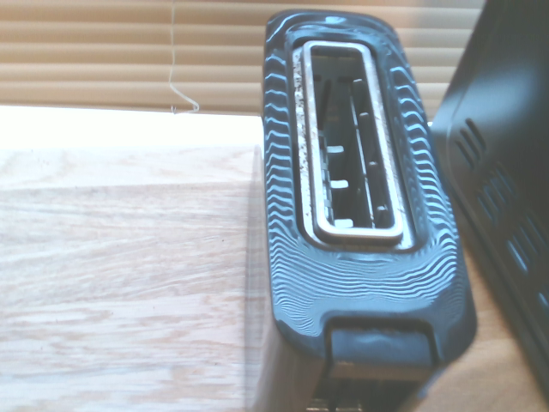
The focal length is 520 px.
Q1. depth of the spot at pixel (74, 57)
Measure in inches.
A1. 17.6 inches.

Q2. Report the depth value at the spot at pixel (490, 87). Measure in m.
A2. 0.331 meters.

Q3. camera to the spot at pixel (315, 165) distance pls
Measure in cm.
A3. 23.5 centimeters.

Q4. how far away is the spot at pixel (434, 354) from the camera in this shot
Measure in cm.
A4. 18.2 centimeters.

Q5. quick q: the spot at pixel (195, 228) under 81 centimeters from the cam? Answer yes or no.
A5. Yes.

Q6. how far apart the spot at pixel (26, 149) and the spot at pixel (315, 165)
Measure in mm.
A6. 284 millimeters.

